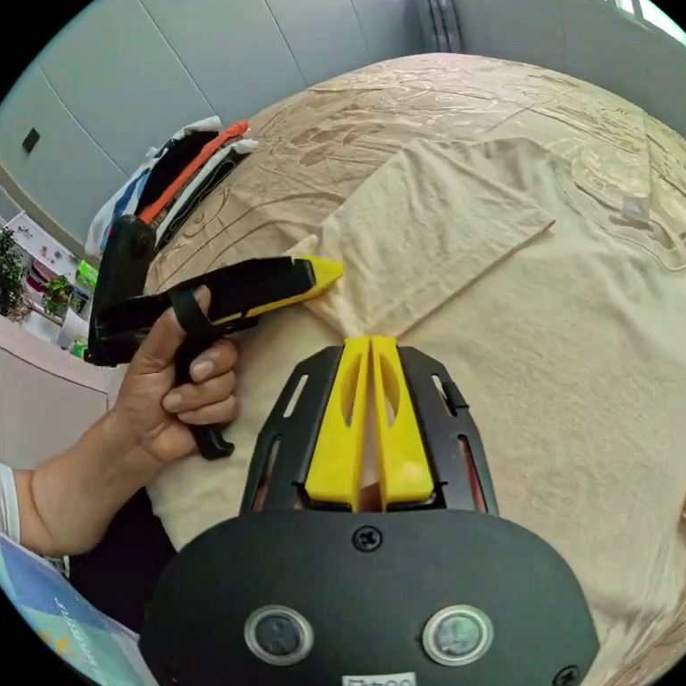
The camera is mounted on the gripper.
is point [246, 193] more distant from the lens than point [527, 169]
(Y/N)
Y
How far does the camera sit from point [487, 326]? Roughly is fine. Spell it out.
twenty centimetres
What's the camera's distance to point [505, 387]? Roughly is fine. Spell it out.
seventeen centimetres
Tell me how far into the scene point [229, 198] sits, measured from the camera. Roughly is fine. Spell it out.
fifty centimetres
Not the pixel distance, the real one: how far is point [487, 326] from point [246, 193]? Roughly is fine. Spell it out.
fifty-four centimetres
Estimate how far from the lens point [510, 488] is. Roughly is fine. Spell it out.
fourteen centimetres
